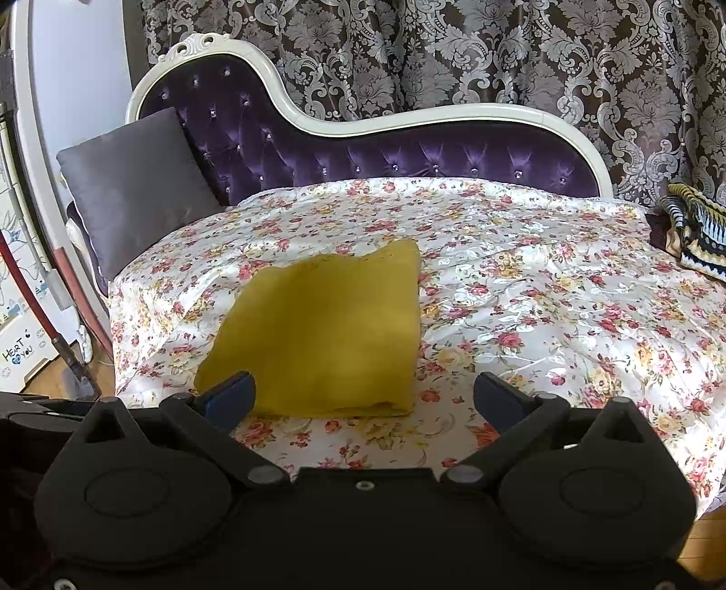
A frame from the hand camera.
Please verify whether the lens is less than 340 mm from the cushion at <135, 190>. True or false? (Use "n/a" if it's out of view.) False
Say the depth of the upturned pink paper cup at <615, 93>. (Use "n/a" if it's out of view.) n/a
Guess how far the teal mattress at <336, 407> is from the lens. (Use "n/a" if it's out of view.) n/a
